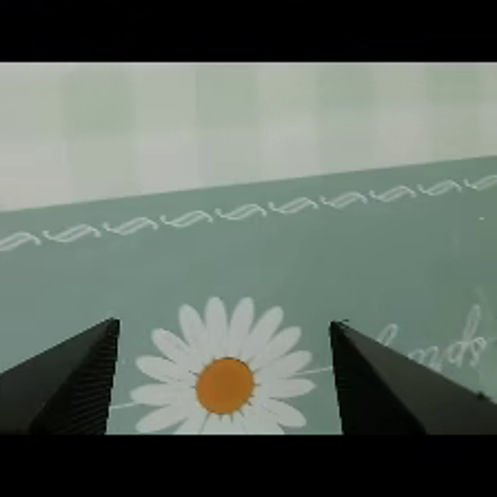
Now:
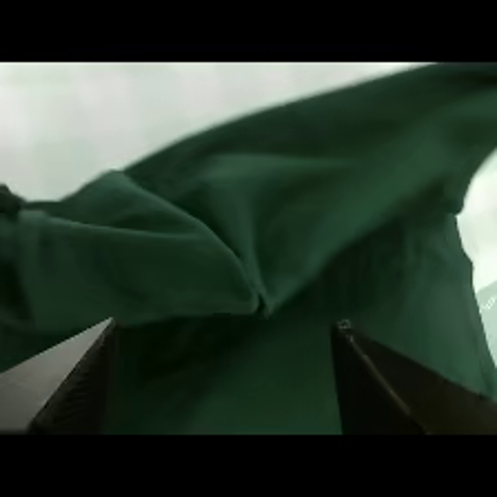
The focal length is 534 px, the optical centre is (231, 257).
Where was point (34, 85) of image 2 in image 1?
out of view
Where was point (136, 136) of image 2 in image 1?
out of view
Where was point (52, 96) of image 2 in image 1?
out of view
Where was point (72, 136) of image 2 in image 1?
out of view
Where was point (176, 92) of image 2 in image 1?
out of view
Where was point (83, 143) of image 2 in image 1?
out of view
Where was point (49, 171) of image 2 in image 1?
out of view
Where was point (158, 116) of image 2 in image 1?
out of view
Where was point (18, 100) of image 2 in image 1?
out of view
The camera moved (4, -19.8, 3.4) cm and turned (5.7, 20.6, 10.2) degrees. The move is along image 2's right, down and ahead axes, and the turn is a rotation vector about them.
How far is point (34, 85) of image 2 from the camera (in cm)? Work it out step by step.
Same point in image 1: out of view, so can't triangulate
Depth by eye ≈ 33.5 cm
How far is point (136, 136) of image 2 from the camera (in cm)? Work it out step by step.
Same point in image 1: out of view, so can't triangulate
Depth by eye ≈ 37.2 cm
